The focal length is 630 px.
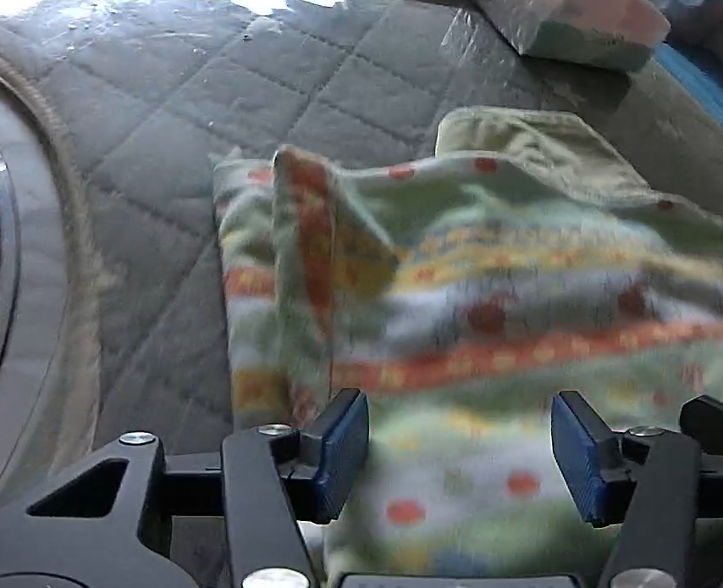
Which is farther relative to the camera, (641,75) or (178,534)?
(641,75)

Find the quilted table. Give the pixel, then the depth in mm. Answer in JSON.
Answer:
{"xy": [305, 79], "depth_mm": 293}

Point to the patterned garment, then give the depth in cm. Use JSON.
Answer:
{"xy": [541, 283], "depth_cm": 21.6}

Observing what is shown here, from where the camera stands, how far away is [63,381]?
0.17 meters

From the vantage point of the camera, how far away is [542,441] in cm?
18.0

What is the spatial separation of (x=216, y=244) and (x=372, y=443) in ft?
0.31

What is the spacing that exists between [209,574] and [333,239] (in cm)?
10.7

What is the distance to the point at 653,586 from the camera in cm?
5.9

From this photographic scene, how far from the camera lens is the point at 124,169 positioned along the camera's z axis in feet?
0.73

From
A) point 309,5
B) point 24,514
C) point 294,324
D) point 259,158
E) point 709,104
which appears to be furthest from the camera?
point 709,104

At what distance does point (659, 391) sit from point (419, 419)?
9.4 centimetres

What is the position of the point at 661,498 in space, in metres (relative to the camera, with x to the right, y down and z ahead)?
(0.041, 0.029, 0.077)

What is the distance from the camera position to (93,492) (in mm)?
90

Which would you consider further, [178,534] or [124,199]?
[124,199]

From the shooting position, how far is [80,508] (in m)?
0.09

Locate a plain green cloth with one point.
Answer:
[525, 147]

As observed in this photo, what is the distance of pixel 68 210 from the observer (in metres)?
0.20

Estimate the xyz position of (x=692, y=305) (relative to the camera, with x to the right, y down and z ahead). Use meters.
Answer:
(0.141, 0.006, 0.244)

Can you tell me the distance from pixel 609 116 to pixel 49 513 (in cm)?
38.7

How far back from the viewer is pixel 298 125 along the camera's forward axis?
270mm
